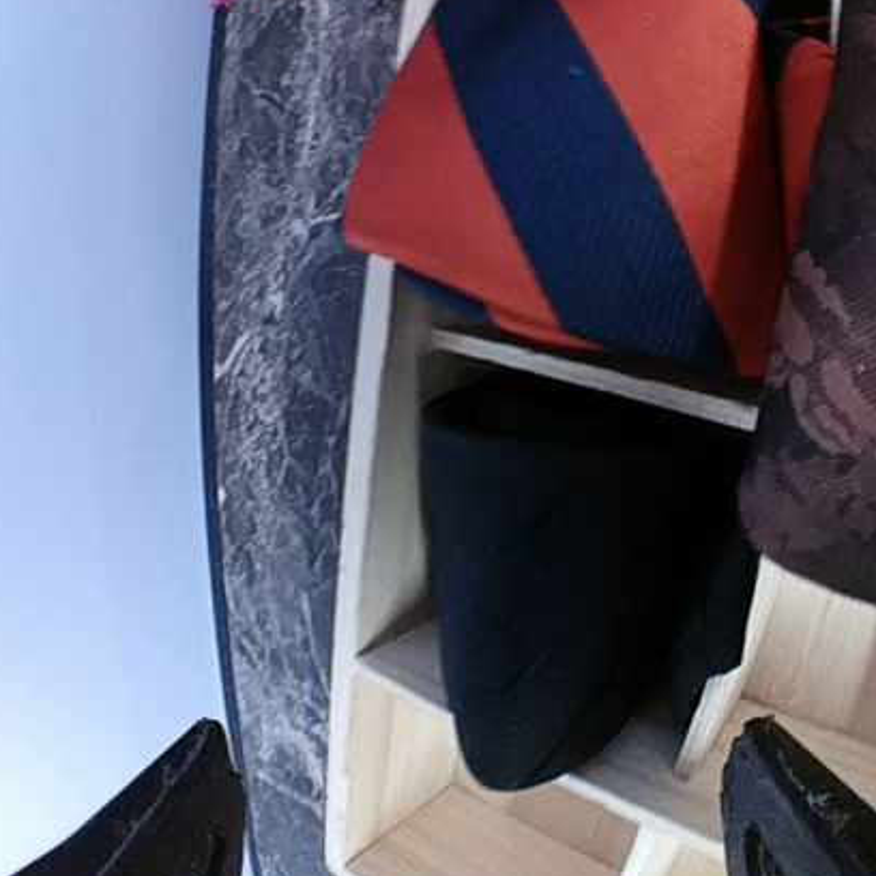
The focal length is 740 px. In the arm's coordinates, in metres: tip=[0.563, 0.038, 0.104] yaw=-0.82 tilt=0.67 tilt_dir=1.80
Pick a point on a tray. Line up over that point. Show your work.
Tray: pixel (376, 520)
Going straight down, the gripper lands at: (581, 679)
Error right in the picture ≈ -0.052 m
Error up in the picture ≈ 0.018 m
Picture right, in the arm's axes = (cos(yaw), sin(yaw)) = (cos(-0.82), sin(-0.82)) = (0.682, -0.731)
Picture up, in the arm's axes = (-sin(yaw), cos(yaw)) = (0.731, 0.682)
Move = error right × picture right + error up × picture up = -0.052 × (0.682, -0.731) + 0.018 × (0.731, 0.682) = (-0.022, 0.050) m
Target = tip + move = (0.563, 0.038) + (-0.022, 0.050) = (0.541, 0.088) m
Length of the move = √((-0.022)² + 0.050²) = 0.055 m
Lined up to begin with (within 0.02 m)? 0.055 ≥ 0.02, so no
